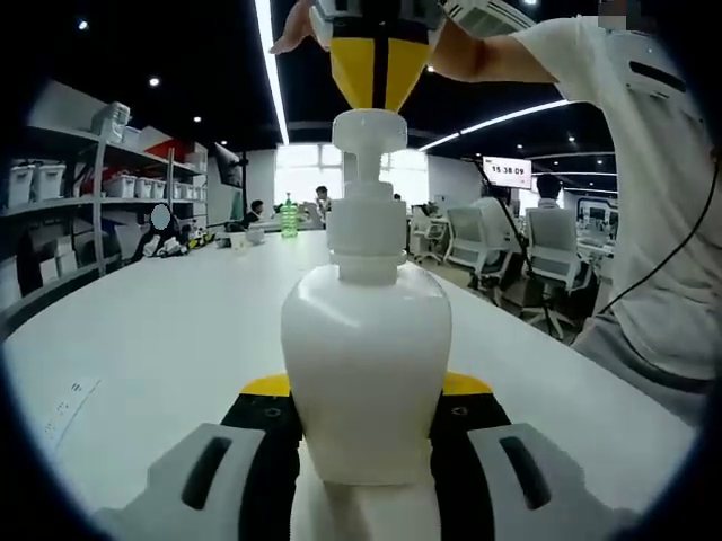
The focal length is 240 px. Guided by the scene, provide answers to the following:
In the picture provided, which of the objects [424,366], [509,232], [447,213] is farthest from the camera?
[447,213]

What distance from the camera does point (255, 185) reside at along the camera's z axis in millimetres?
5507

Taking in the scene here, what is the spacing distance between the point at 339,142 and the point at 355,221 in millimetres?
32

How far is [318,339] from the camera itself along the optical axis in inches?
2.87

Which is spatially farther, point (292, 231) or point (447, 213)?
point (447, 213)

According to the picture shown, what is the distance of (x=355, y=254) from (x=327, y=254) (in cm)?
75.7

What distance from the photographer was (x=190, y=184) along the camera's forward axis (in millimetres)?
3658

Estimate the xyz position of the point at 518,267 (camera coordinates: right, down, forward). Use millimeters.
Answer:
(1373, -19, 1839)

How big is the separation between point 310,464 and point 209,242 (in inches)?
57.19

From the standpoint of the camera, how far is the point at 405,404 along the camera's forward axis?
0.075 meters

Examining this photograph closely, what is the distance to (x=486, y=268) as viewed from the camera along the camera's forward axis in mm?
1831

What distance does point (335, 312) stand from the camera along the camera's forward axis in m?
0.075

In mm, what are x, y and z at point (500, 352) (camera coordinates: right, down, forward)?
(156, 96, 233)

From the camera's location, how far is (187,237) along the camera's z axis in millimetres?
1164

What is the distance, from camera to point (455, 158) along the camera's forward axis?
6138mm

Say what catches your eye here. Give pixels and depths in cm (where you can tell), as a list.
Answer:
- white pump bottle [364,371]: 7.1 cm
- white shirt [654,203]
- white table [146,328]
- green bottle [290,221]: 138.8 cm

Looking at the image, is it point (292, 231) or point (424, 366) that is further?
point (292, 231)
